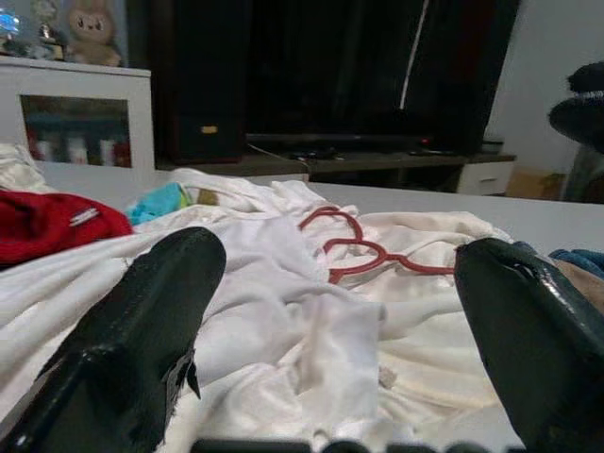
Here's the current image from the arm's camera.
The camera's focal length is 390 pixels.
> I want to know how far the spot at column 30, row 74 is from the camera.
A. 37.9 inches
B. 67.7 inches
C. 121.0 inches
A
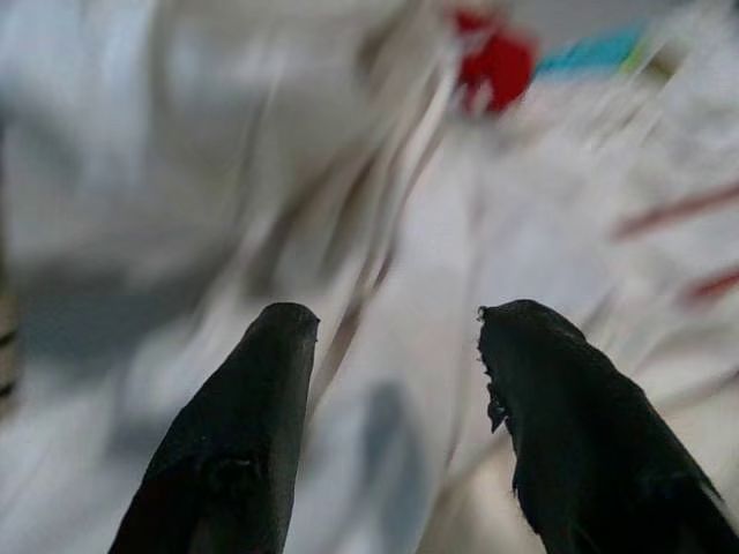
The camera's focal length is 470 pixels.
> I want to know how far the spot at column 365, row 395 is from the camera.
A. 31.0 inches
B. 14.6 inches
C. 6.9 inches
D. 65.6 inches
C
